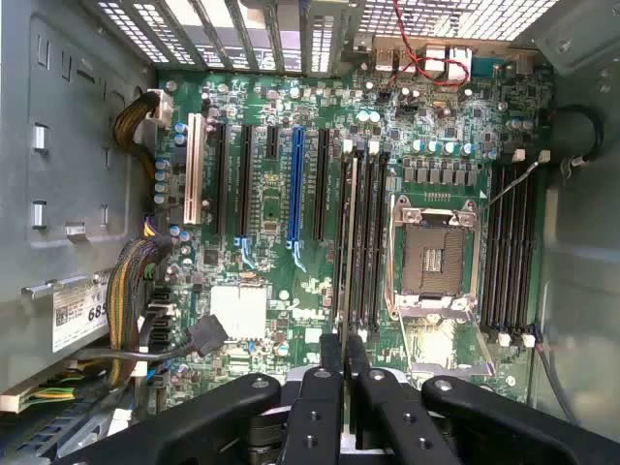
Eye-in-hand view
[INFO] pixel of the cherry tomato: not in the image
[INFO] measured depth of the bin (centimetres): can't see any bin
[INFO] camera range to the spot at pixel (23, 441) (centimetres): 23.4
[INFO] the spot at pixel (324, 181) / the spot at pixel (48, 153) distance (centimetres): 18.5
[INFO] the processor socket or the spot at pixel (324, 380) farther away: processor socket
